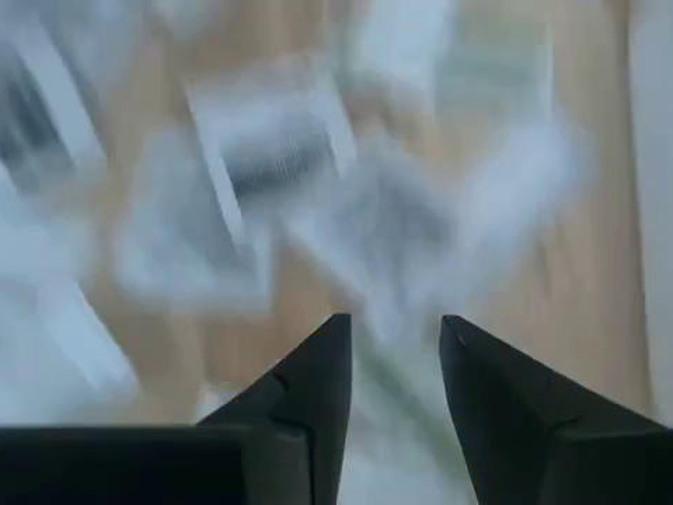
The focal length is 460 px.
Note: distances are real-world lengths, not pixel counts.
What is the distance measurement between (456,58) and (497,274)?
80 millimetres

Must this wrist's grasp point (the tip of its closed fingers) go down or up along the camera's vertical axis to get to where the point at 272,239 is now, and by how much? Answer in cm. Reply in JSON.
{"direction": "up", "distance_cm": 2.3}

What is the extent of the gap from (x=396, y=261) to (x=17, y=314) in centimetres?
12.2

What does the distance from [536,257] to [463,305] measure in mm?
31

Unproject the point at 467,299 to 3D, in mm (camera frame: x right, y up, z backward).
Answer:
(44, -16, -152)

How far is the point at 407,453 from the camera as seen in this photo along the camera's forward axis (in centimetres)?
14.5

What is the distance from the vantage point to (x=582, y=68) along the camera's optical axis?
0.541 ft

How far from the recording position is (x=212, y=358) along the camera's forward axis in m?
0.149

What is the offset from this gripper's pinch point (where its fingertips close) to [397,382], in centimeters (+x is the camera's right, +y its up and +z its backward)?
(0.3, -2.4, -4.0)

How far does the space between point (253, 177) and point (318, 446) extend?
10.9 centimetres

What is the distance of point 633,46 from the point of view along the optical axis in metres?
0.161

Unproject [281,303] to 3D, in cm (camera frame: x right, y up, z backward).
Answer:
(-1.8, -1.7, -15.2)

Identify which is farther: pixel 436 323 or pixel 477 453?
pixel 436 323

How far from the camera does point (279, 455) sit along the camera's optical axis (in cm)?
4.5

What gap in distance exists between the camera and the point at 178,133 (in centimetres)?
16.0

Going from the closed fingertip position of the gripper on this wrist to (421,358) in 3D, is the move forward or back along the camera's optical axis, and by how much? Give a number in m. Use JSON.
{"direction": "forward", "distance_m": 0.041}

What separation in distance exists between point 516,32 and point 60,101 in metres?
0.163

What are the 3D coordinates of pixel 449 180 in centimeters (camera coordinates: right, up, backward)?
(3.9, 2.5, -15.8)

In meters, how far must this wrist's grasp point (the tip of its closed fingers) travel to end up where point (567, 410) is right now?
0.049

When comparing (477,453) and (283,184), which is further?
(283,184)

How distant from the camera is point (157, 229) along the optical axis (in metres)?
0.155

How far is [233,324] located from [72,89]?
0.320ft

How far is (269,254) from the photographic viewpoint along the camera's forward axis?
0.505ft

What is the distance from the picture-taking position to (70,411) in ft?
0.480

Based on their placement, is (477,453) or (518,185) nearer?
(477,453)
